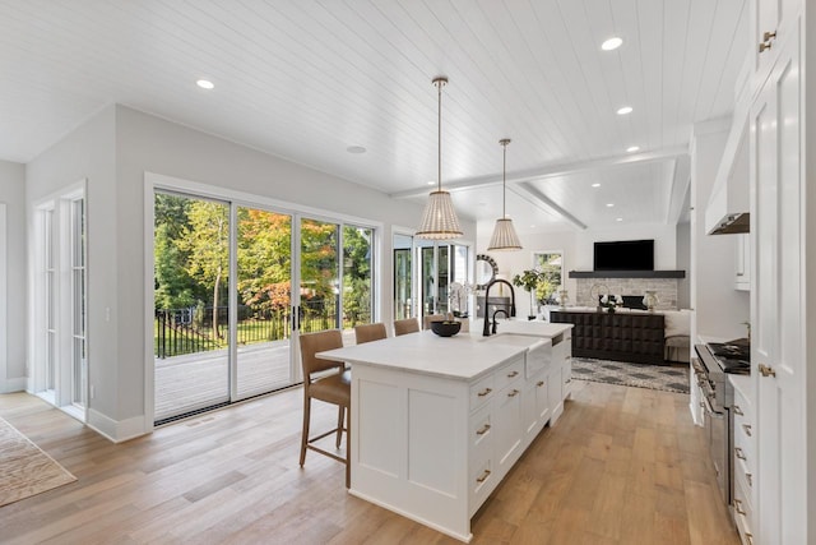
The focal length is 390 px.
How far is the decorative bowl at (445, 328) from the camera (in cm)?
319.9
